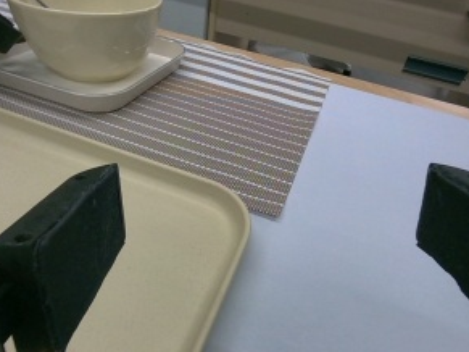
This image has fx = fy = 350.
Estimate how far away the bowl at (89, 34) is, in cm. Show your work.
Real size: about 10.2 cm
Opposite edges: (20, 29), (155, 29)
Size in pixels = 155 - 20 = 135 px
Distance from the camera = focal length * real size / size in pixels = 350 * 10.2 / 135 = 26.4 cm
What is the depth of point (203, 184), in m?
0.202
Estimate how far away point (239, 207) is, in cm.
18.9
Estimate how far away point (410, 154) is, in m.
0.288
